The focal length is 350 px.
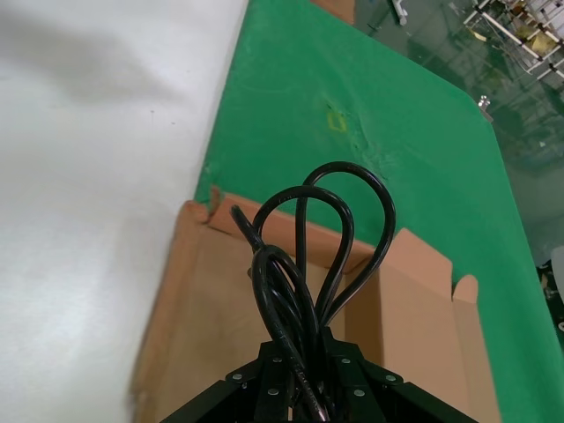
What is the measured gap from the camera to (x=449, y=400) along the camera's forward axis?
1.233 ft

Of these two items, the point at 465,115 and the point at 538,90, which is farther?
the point at 538,90

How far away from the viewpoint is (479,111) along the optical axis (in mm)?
780

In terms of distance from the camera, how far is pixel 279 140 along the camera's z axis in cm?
45.2

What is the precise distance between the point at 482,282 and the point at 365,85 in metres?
0.37

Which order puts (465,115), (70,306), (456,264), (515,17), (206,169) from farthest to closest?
1. (515,17)
2. (465,115)
3. (456,264)
4. (206,169)
5. (70,306)

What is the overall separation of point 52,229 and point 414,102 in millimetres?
619

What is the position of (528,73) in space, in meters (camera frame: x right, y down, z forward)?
(2.744, -1.573, 3.831)

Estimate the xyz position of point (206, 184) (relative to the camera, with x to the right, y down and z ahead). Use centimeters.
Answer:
(-8.3, -3.1, 37.3)

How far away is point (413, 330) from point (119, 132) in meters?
0.38

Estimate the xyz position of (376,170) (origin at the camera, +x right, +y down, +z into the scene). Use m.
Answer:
(0.138, -0.064, 0.513)

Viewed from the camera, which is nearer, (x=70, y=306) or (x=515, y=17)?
(x=70, y=306)

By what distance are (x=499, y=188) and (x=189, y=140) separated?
23.35 inches

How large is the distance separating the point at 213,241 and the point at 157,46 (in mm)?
277

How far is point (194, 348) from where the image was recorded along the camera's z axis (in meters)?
0.29

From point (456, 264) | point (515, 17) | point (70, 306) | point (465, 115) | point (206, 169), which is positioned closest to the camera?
point (70, 306)

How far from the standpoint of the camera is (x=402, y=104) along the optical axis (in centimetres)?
63.4

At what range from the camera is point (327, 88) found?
1.804 feet

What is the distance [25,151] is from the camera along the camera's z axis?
31.1cm

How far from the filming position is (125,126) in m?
0.37

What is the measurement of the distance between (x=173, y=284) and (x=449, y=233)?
0.43 metres

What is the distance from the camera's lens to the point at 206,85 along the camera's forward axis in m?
0.45

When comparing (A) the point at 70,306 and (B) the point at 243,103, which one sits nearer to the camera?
(A) the point at 70,306
